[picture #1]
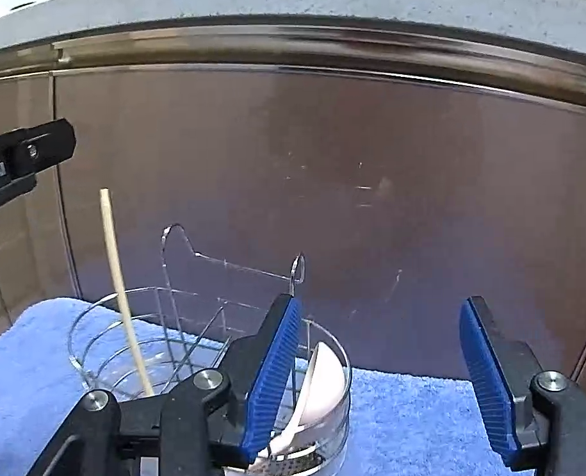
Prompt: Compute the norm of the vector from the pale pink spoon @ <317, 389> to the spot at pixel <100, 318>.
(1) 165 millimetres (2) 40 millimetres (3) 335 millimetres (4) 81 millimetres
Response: 3

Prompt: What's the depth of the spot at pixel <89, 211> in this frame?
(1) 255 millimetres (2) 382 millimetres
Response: 2

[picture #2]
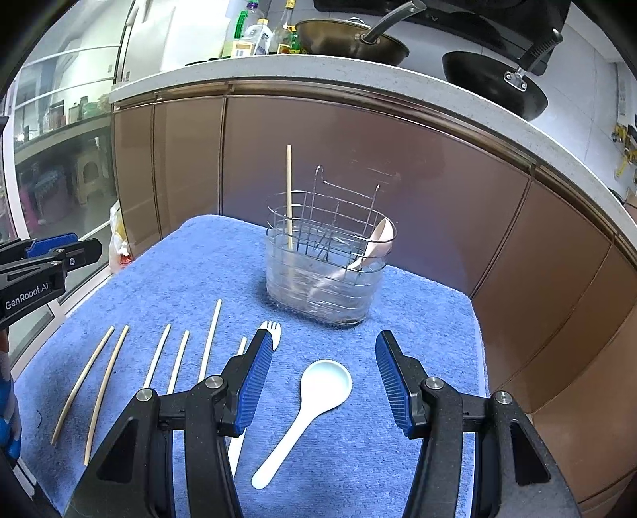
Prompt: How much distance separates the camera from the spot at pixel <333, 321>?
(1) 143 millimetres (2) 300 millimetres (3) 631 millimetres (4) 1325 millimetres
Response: 2

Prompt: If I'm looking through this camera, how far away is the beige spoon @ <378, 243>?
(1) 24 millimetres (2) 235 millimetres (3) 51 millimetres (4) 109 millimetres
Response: 2

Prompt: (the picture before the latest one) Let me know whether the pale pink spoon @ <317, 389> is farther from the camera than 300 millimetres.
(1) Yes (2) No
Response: 2

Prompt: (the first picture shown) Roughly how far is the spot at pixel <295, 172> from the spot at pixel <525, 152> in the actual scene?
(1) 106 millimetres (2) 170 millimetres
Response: 2

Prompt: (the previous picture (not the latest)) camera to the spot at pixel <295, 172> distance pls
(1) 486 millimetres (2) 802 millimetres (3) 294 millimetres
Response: 3

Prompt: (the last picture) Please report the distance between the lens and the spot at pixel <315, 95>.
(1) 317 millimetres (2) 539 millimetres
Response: 1

